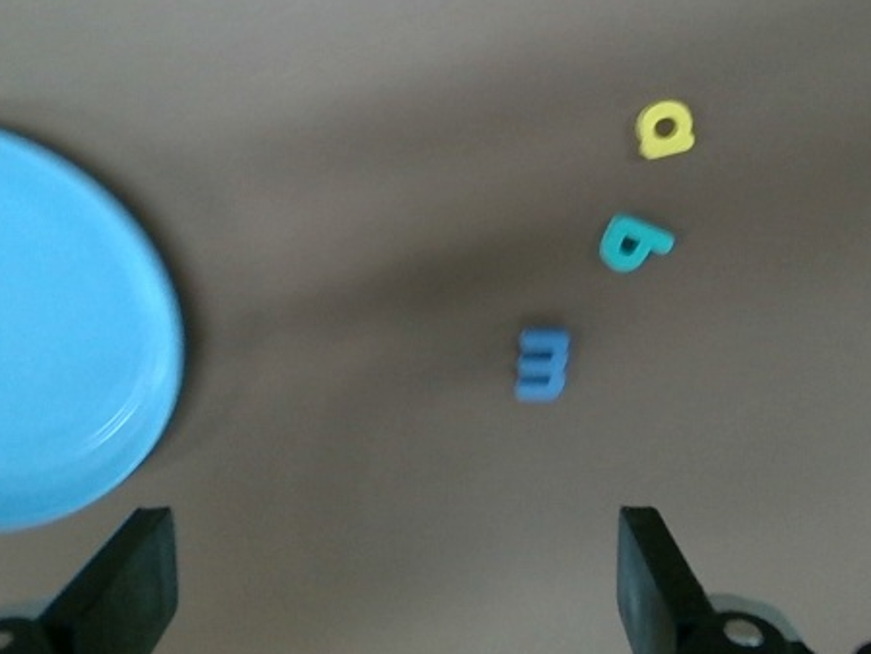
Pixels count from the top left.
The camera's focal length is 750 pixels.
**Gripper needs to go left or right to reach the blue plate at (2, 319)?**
left

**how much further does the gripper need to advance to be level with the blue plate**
roughly 18.3 centimeters

